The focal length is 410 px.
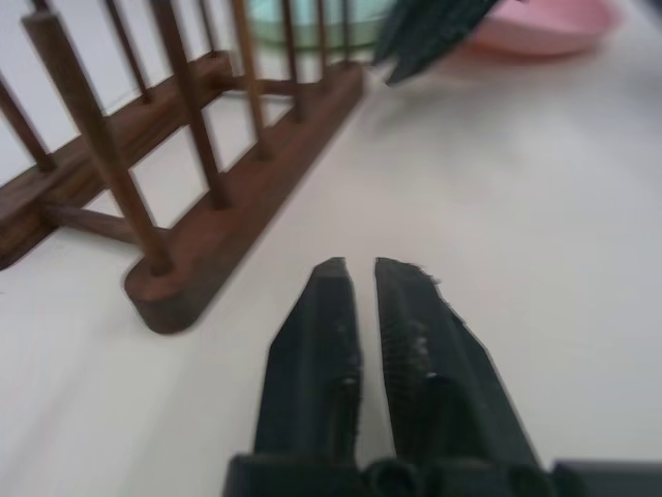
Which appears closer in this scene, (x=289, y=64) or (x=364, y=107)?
(x=289, y=64)

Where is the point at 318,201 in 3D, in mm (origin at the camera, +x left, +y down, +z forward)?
(6, -22, 187)

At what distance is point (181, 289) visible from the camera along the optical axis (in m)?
0.127

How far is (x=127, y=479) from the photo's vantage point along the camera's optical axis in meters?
0.105

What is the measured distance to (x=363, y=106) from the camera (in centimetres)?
24.8

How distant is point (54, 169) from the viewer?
18.4 cm

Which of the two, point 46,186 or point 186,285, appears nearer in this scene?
point 186,285

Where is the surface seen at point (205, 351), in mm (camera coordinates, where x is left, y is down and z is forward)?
(41, 33, 133)

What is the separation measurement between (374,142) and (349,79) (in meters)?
0.039

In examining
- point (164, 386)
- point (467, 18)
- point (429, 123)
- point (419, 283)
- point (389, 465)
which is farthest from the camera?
point (429, 123)

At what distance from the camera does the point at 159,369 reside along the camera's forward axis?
12.9 cm

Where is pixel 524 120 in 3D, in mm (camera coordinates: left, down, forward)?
(-106, -71, 222)

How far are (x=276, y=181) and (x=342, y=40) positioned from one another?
12.0cm

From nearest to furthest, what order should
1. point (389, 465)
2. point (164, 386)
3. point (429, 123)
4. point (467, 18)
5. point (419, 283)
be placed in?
1. point (389, 465)
2. point (419, 283)
3. point (164, 386)
4. point (467, 18)
5. point (429, 123)

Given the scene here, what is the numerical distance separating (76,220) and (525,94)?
248 millimetres

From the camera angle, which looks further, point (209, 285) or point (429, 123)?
point (429, 123)

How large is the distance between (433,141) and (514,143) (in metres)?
0.040

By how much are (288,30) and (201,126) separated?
75 mm

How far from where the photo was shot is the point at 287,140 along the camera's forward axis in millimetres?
186

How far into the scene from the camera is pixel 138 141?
0.217 m

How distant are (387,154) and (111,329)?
0.149m

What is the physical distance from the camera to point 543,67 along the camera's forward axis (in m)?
0.264

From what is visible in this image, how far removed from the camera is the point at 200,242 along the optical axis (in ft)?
0.462
